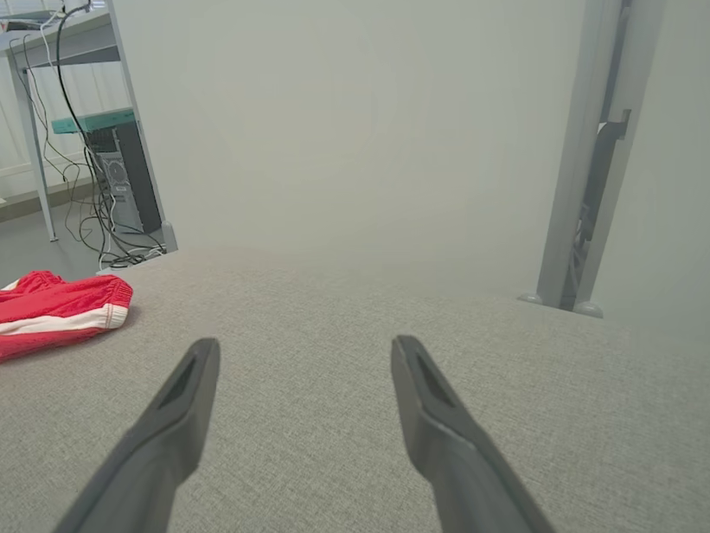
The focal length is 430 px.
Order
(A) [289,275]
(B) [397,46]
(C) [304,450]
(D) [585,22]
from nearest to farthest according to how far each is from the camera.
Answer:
(C) [304,450] → (A) [289,275] → (D) [585,22] → (B) [397,46]

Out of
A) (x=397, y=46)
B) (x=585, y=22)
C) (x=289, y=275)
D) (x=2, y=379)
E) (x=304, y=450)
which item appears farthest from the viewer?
(x=397, y=46)

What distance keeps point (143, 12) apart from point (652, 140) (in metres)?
0.938

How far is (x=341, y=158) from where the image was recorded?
30.38 inches

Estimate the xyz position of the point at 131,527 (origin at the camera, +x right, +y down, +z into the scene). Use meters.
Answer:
(-0.032, 0.038, 0.055)

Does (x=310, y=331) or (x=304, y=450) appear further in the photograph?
(x=310, y=331)

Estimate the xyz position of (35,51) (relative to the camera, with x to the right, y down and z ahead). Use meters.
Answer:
(-0.920, -0.626, 1.173)

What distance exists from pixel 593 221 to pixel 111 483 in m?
0.657

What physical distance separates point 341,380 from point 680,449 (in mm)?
188

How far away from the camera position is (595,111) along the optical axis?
563mm

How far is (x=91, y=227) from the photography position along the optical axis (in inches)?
72.26

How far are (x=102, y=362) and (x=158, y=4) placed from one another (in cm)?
83.0

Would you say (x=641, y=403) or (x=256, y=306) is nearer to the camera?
(x=641, y=403)

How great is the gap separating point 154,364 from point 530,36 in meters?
0.565

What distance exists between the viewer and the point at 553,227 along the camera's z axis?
633 mm

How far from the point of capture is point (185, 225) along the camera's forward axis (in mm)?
1104

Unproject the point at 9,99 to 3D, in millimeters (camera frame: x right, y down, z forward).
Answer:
(-1679, -823, 1945)

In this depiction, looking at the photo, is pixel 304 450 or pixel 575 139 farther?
pixel 575 139

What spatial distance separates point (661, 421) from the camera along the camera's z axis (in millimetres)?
251

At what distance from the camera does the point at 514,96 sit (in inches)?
23.48

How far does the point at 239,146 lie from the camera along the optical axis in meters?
0.892

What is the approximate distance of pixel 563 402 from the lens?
0.265 m

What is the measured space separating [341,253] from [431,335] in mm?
520
